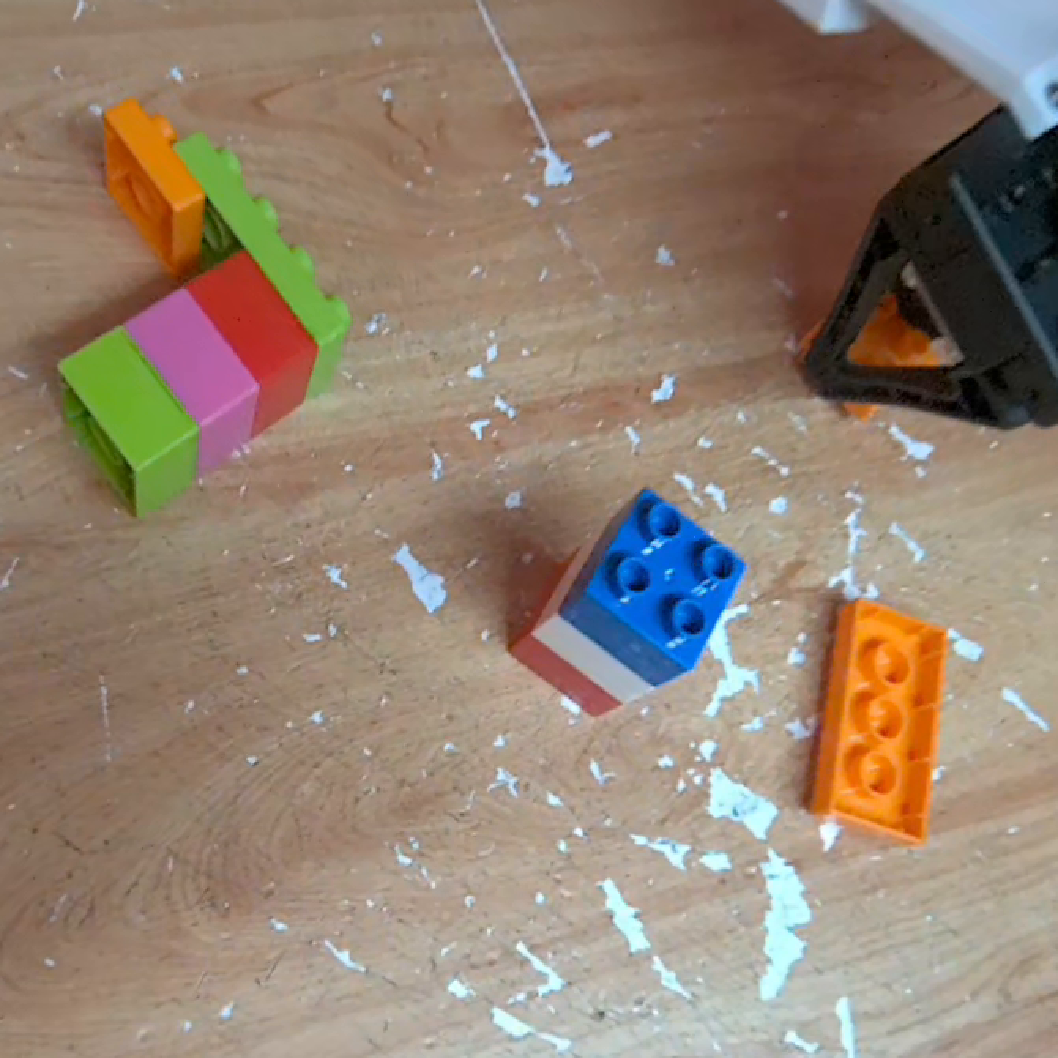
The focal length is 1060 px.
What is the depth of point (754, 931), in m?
0.30
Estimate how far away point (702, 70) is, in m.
0.36
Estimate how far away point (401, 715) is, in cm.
29.1
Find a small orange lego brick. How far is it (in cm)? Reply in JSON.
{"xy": [890, 655], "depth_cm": 32.4}
